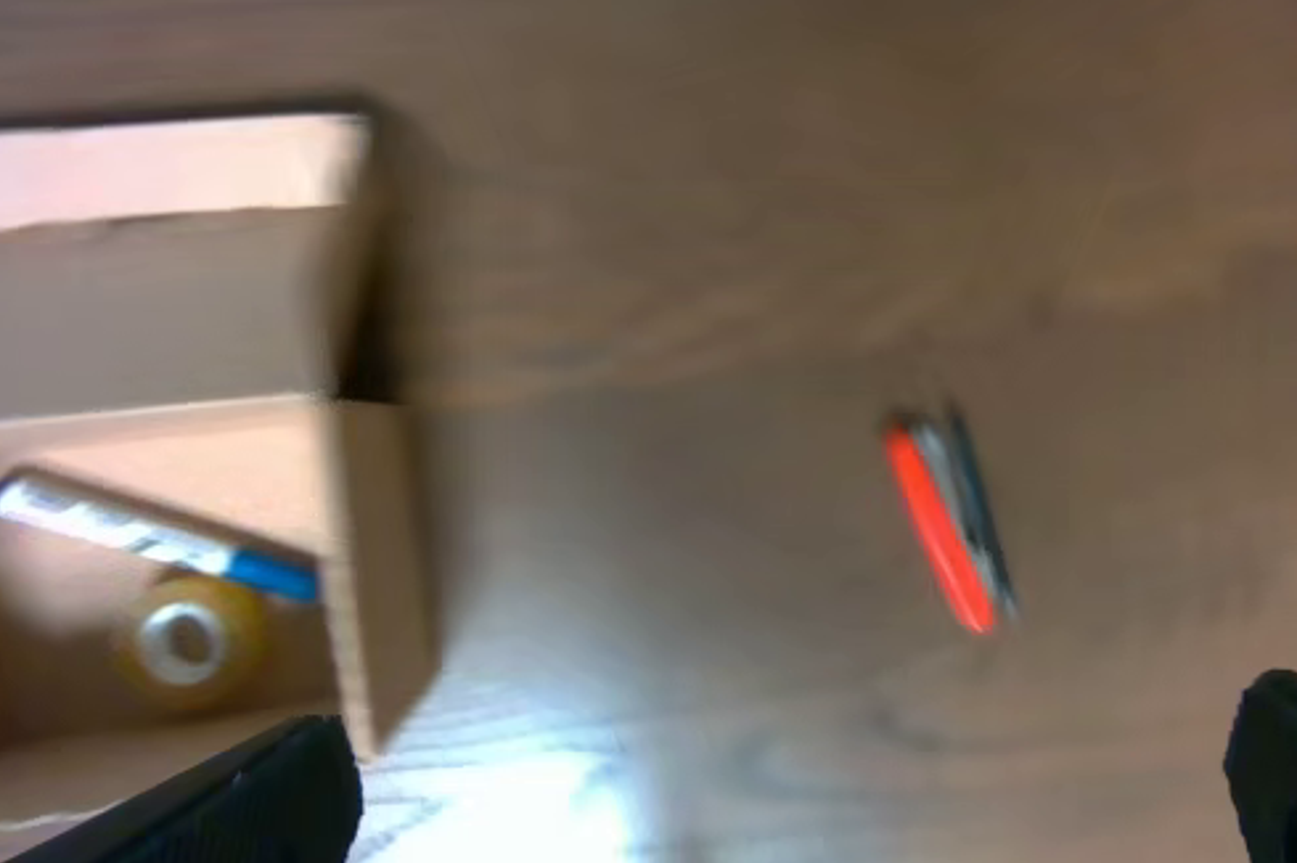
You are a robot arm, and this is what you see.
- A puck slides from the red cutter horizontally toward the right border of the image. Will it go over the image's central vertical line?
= no
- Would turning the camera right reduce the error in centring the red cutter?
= yes
